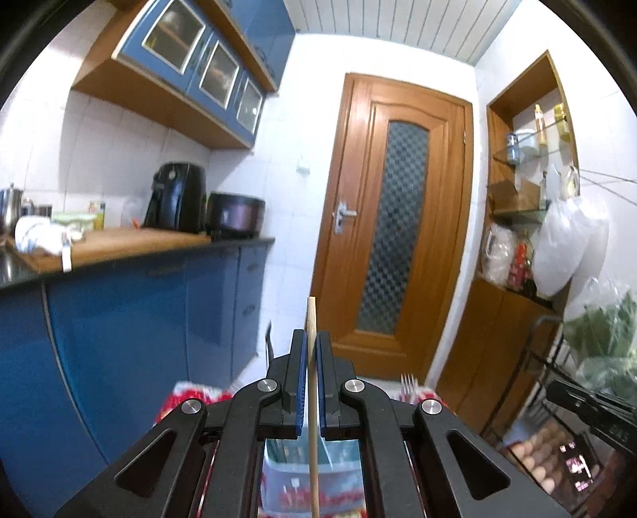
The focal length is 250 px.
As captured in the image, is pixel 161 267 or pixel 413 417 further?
pixel 161 267

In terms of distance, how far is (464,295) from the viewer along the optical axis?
124.9 centimetres

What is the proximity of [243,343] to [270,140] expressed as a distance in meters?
1.20

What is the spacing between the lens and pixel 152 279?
20.58 inches

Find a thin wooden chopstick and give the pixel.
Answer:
(313,438)

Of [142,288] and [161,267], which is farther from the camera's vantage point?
[161,267]

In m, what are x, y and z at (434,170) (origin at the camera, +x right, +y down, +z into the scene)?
(0.705, -0.596, 1.222)

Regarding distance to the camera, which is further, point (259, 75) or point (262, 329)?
point (262, 329)

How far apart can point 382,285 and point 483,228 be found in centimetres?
69.1

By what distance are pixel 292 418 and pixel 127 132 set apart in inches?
46.76

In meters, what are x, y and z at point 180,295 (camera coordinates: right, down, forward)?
(-0.399, 0.067, 0.662)

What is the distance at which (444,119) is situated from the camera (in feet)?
3.77

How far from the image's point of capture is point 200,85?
0.69m

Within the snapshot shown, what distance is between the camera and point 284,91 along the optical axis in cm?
125.7

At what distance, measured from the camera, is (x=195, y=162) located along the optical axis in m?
1.25

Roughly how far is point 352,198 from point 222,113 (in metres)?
0.82

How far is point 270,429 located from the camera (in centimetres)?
6.6

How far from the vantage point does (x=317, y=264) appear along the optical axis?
1.40 m
